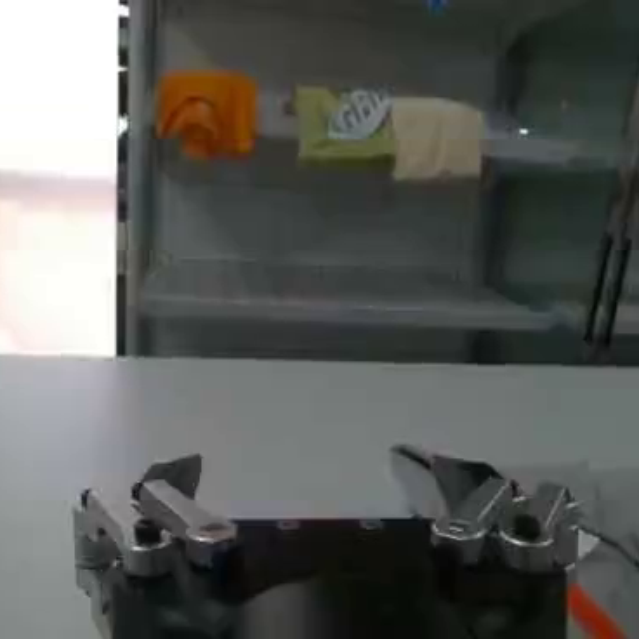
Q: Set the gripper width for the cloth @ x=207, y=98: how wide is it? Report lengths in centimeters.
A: 17.6 cm
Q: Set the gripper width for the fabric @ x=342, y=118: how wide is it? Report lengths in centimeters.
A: 17.8 cm
